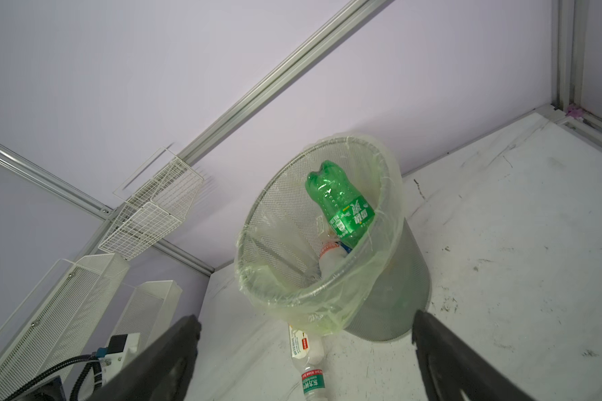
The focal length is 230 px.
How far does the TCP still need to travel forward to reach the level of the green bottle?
8.3 inches
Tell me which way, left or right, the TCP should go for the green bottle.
Right
